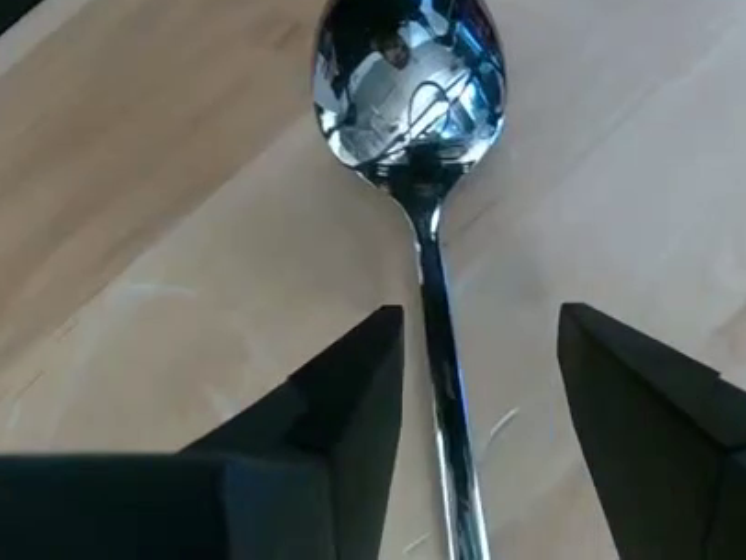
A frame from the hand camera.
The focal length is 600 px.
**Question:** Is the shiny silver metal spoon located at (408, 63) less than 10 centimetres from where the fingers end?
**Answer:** Yep.

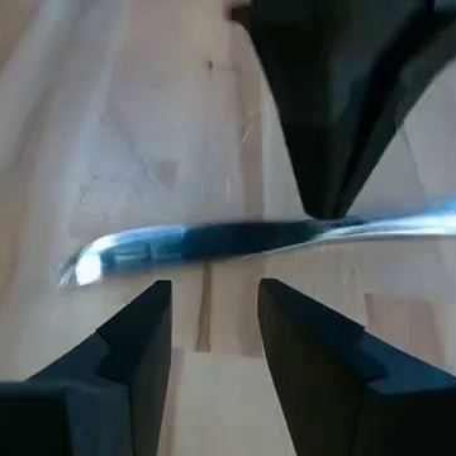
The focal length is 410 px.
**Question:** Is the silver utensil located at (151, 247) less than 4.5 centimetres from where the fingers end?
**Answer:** Nope.

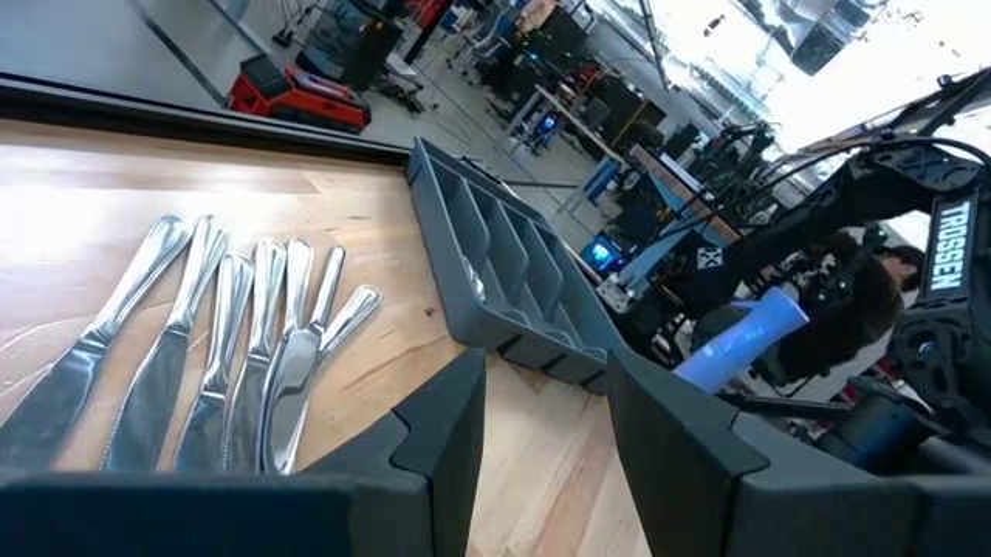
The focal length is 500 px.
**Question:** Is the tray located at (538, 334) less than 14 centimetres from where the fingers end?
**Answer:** Nope.

